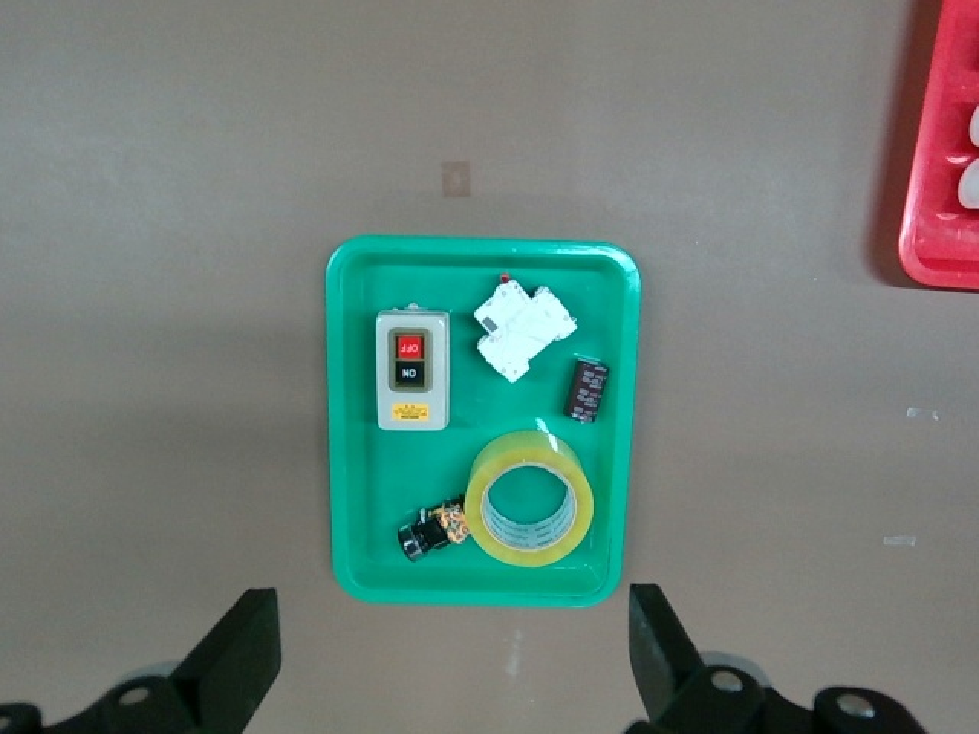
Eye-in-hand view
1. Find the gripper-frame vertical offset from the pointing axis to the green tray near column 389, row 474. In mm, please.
66 millimetres down
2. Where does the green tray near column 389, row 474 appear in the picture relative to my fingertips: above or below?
above
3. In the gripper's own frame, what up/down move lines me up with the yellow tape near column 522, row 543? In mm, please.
121 millimetres down
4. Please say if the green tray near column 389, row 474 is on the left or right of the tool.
left
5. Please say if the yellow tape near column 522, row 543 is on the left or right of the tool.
right
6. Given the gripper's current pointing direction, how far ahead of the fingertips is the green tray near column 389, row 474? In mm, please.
384 millimetres
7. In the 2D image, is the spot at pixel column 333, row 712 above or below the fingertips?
below
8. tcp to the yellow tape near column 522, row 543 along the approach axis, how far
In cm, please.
35.4 centimetres
